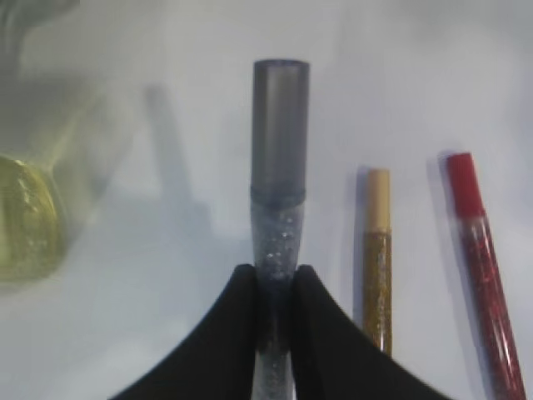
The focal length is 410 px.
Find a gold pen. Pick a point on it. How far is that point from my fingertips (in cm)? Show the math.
Where the fingertips would meet: at (274, 294), depth: about 12.0 cm
Gold pen: at (376, 241), depth: about 20.3 cm
Ahead = object depth - fingertip depth = 20.3 - 12.0 = 8.3 cm
Right of the fingertips: about 5.2 cm
Down from the fingertips: about -0.5 cm
Straight-line distance = sqrt(ahead^2 + right^2 + down^2) = sqrt(8.3^2 + 5.2^2 + (-0.5)^2) = 9.8 cm
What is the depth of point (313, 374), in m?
0.07
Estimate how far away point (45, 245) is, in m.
0.18
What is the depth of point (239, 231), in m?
0.21
